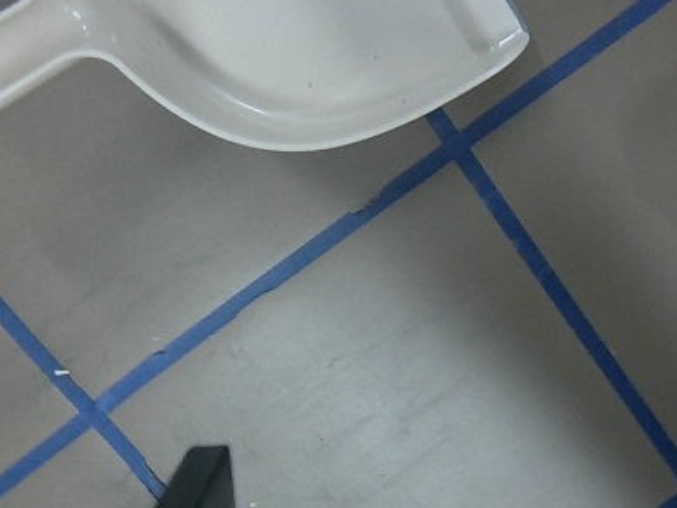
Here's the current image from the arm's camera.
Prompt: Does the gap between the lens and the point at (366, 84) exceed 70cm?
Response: no

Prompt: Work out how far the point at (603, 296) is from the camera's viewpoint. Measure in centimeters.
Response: 42.3cm

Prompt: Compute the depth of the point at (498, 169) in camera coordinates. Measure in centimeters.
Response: 41.3cm

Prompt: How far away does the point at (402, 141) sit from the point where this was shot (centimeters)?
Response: 41.2cm

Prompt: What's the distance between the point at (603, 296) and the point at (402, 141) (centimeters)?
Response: 13.5cm

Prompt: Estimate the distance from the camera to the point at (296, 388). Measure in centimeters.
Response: 43.8cm

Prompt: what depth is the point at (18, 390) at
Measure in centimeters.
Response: 44.3cm

